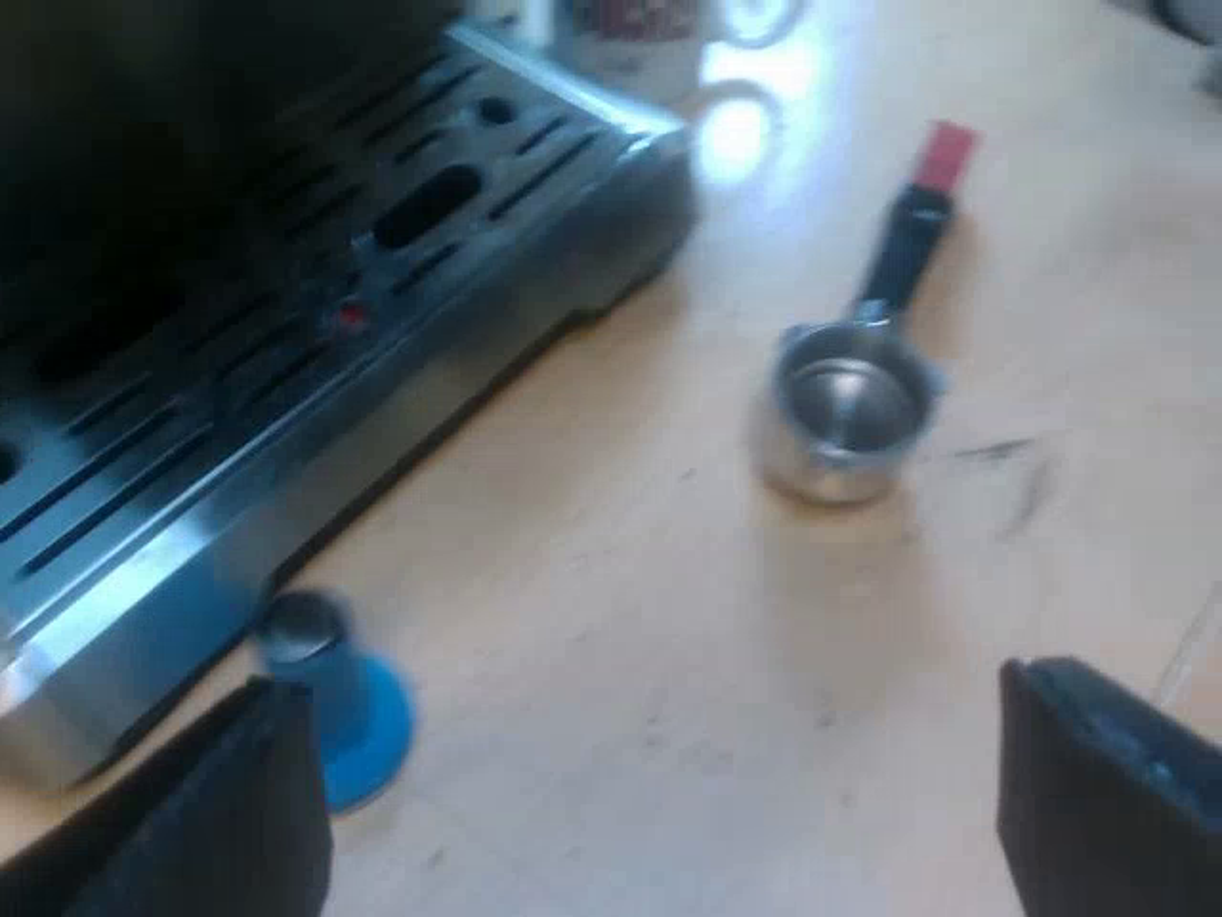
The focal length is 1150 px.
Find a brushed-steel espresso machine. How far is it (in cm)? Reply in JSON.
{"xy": [298, 220], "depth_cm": 41.7}
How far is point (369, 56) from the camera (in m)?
0.471
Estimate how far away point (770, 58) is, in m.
0.586
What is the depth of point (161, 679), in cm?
35.3
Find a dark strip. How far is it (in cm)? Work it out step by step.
Position in the image: (180, 449)
Edges: (21, 573), (209, 429)
Size in pixels = √((209 - 21)² + (573 - 429)²) = 237 px
True size ≈ 6.7 cm
Depth = focal length · true size / size in pixels = 1150 · 6.7 / 237 = 32.5 cm
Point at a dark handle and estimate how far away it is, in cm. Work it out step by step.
Position in the image: (919, 220)
Edges: (880, 243), (926, 266)
Size in pixels = √((926 - 880)² + (266 - 243)²) = 51 px
True size ≈ 2.1 cm
Depth = focal length · true size / size in pixels = 1150 · 2.1 / 51 = 47.4 cm
